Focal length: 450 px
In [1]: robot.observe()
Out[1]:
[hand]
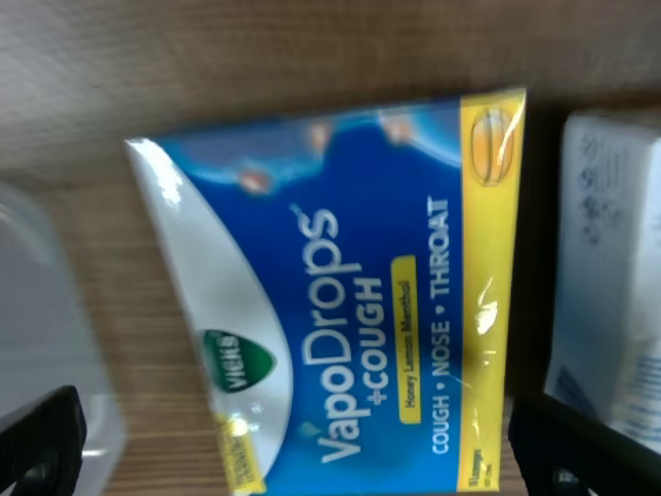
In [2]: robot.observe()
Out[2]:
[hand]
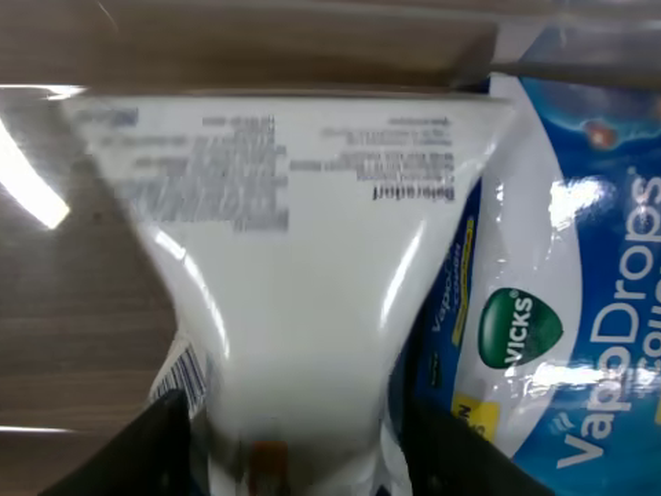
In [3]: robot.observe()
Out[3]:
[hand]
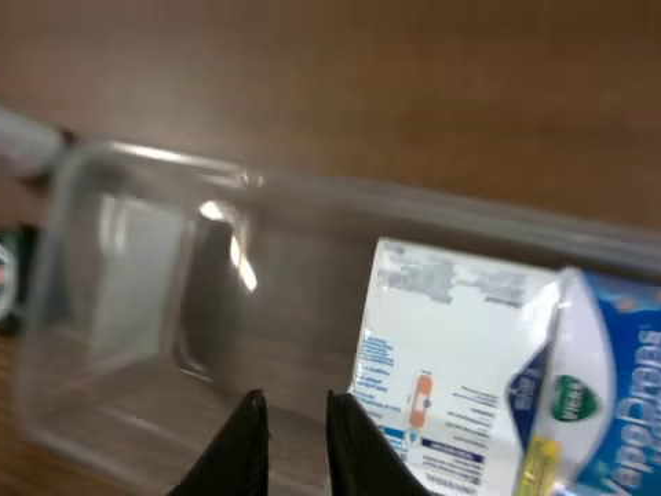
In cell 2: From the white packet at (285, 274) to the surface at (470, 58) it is 9 centimetres.
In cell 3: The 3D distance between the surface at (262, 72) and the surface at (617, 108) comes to 20 centimetres.
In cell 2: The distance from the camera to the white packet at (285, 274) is 8 centimetres.
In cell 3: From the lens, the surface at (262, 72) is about 28 centimetres away.
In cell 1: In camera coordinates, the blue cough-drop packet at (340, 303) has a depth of 11 centimetres.
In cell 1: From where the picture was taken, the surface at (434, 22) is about 11 centimetres away.
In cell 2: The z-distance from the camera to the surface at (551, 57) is 13 centimetres.
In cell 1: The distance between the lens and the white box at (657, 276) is 10 centimetres.
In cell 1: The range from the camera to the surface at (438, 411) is 12 centimetres.
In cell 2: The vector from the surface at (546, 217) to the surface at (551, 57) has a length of 6 centimetres.
